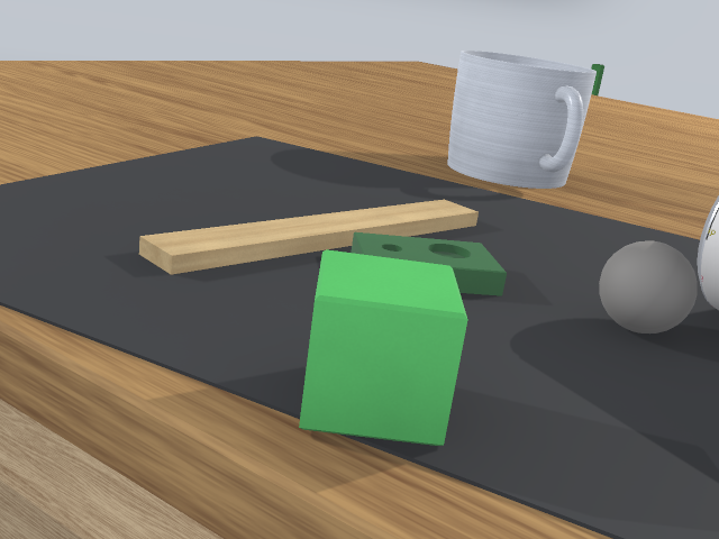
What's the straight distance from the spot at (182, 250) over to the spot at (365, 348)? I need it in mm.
133 mm

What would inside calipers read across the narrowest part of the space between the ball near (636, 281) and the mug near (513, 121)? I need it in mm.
201 mm

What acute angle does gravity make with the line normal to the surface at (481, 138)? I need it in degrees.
86 deg

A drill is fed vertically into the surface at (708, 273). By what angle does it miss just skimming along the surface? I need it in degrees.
24 deg

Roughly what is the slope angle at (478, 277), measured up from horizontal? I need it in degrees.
90 deg

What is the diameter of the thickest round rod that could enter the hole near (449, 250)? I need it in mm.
19 mm

